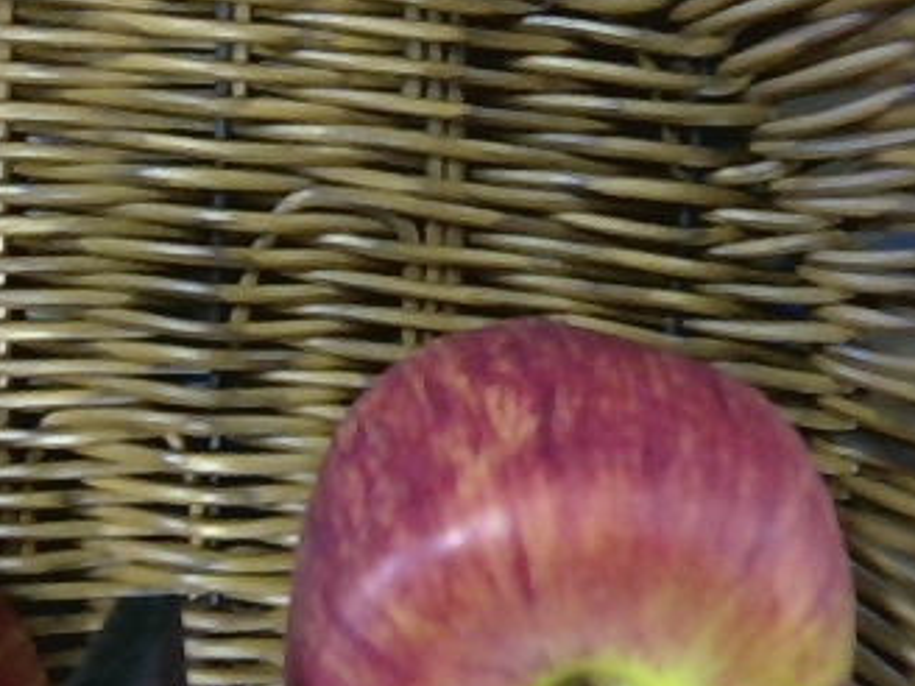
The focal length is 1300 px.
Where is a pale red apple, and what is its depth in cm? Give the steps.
Pixel: (576, 612)
Endpoints: (294, 599), (852, 599)
Span in pixels = 852 − 294 = 558 px
Actual span ≈ 5.8 cm
Distance = focal length × actual span / span in pixels = 1300 × 5.8 / 558 = 13.5 cm
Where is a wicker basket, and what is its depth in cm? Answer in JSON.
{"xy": [386, 43], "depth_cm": 17.8}
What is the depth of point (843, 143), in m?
0.173
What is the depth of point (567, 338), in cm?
14.8
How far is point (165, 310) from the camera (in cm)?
18.7
